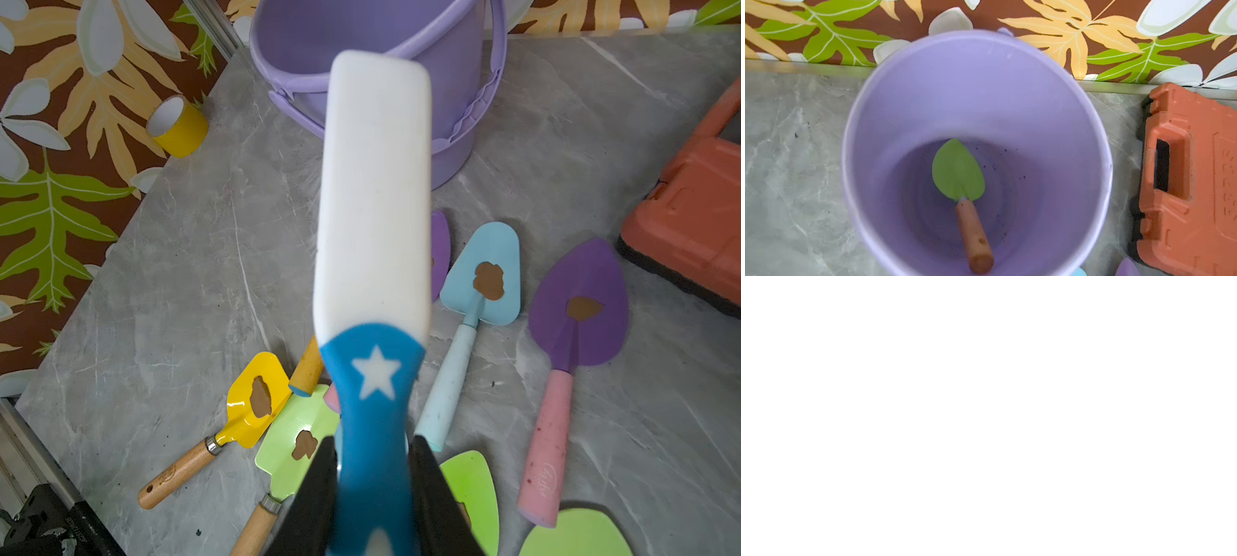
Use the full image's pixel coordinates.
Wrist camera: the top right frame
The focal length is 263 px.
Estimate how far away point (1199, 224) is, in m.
0.34
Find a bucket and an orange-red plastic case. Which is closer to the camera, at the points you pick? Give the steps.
Bucket: pixel (963, 82), depth ≈ 26.5 cm
Orange-red plastic case: pixel (1214, 199), depth ≈ 35.4 cm
Comparison: 26.5 < 35.4
Answer: bucket
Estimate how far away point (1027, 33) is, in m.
0.39
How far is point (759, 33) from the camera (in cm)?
37.3
